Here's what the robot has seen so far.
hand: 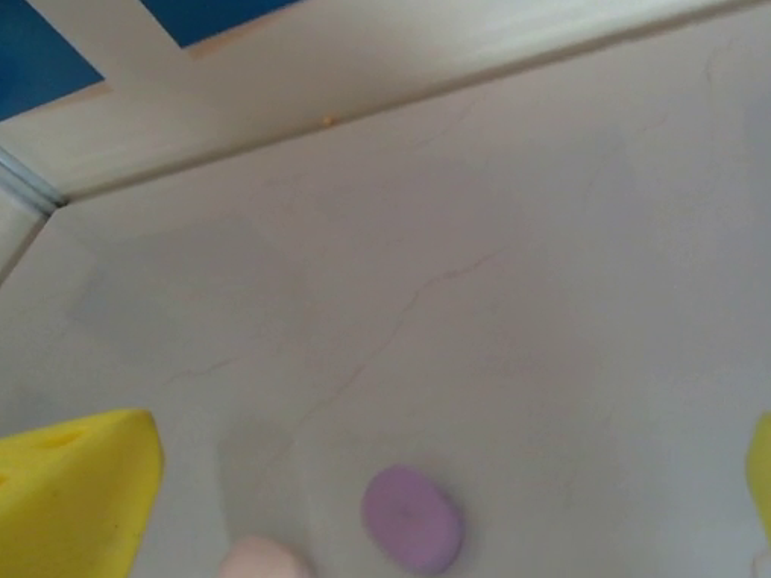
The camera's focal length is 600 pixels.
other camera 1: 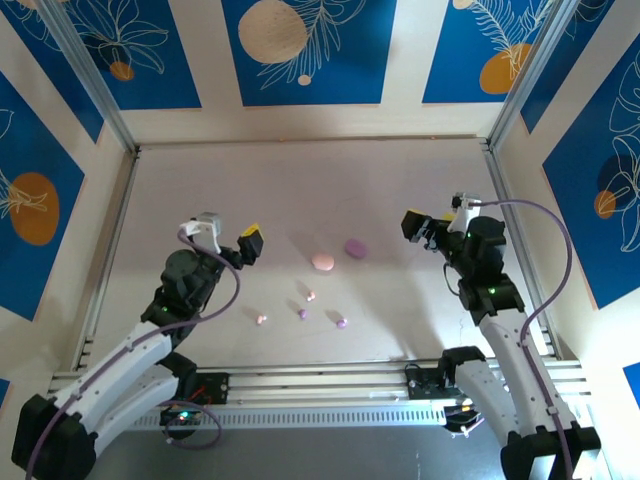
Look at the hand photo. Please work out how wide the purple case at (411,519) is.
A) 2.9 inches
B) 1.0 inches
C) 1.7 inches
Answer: C) 1.7 inches
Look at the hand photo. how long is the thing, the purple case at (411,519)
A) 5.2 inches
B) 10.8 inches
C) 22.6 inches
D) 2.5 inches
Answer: D) 2.5 inches
